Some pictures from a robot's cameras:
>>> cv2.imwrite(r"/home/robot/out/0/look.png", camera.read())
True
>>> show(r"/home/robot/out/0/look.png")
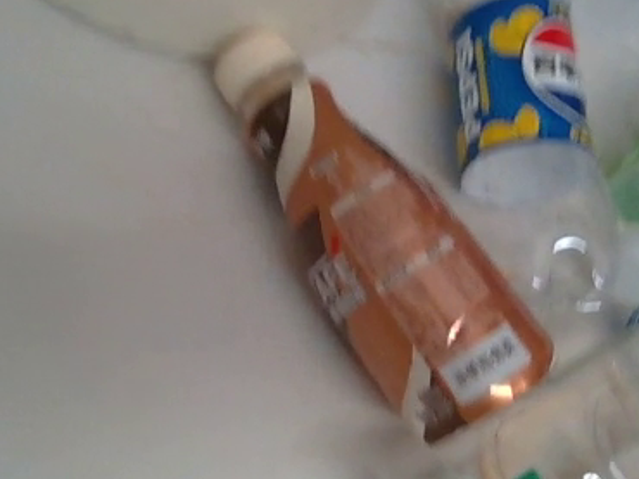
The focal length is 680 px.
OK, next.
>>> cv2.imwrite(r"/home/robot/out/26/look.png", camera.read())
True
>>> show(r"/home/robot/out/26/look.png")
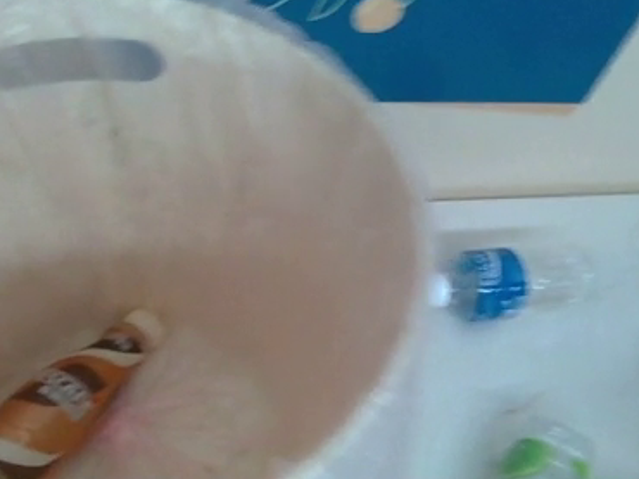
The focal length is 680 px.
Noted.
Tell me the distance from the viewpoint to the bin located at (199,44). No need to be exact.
The bin located at (199,44) appears at a camera distance of 37 cm.
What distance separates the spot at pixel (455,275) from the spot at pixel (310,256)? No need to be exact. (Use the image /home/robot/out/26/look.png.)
In the real scene, the spot at pixel (455,275) and the spot at pixel (310,256) are separated by 22 cm, point to point.
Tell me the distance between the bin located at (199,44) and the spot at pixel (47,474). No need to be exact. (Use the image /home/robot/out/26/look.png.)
The distance of the bin located at (199,44) from the spot at pixel (47,474) is about 29 cm.
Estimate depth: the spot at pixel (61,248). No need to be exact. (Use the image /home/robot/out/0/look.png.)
The spot at pixel (61,248) sits 23 cm from the camera.
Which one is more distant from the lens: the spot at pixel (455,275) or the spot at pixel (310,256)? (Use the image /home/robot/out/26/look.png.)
Given the spot at pixel (455,275) and the spot at pixel (310,256), the farther one from the lens is the spot at pixel (455,275).
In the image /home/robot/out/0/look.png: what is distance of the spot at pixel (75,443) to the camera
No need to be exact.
The spot at pixel (75,443) lies at roughly 21 cm from the camera.
